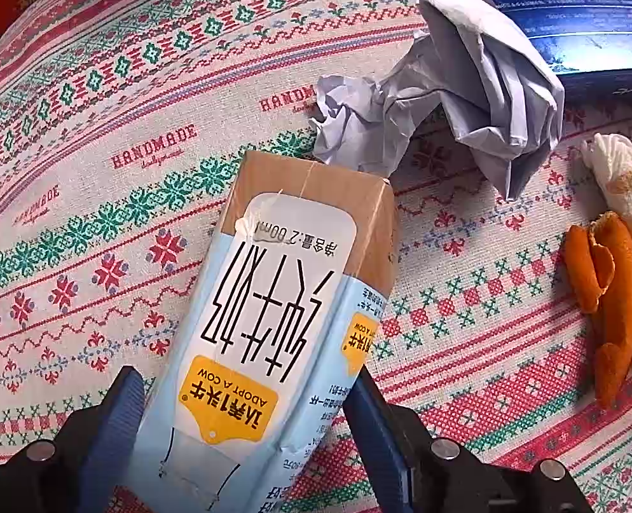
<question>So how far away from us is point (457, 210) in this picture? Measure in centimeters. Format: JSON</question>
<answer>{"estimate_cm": 14.7}</answer>
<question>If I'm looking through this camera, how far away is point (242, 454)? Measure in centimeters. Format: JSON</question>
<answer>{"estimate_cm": 8.9}</answer>
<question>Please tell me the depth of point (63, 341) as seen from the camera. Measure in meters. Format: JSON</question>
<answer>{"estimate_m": 0.144}</answer>
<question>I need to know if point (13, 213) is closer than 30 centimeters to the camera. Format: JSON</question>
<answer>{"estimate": true}</answer>
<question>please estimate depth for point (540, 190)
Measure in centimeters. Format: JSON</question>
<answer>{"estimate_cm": 14.6}</answer>
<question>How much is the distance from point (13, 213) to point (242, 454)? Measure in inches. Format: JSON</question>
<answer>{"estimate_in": 6.9}</answer>
